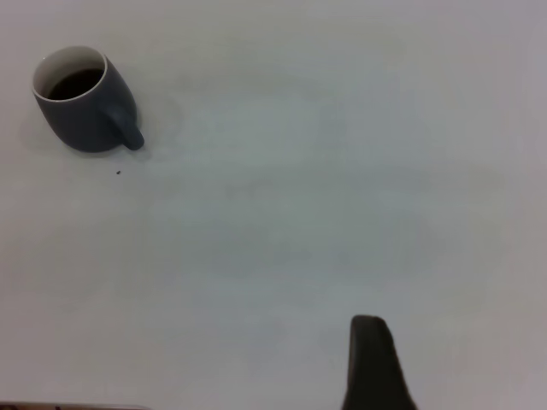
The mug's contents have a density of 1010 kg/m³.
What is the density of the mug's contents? 1010 kg/m³
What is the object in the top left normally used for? Holding drinks
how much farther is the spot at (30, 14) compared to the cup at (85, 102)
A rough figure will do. Roughly 189 millimetres.
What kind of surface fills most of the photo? A plain, pale grey surface
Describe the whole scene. A dark grey mug with a pale inside and dark contents sits near the top left of a pale, mostly empty surface. A small dark speck lies just below it. A black gripper finger reaches in from the bottom edge, right of centre.
